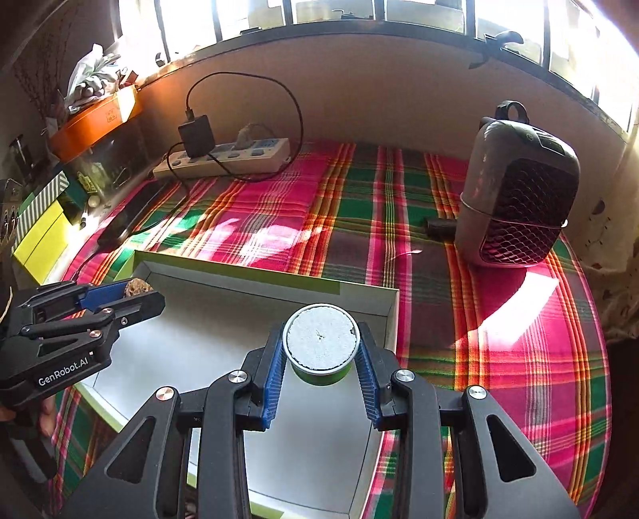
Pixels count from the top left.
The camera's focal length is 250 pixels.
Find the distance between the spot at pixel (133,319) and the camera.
12.2 centimeters.

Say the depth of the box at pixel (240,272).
17.3 centimeters.

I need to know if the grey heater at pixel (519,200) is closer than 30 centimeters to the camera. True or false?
True.

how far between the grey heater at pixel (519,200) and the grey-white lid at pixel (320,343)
17.0 centimeters.

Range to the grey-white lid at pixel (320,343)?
10.2 centimeters.

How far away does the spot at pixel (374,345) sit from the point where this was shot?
9.7 centimeters.

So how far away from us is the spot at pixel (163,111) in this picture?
38.2 centimeters.

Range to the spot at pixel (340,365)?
9.6 centimeters.

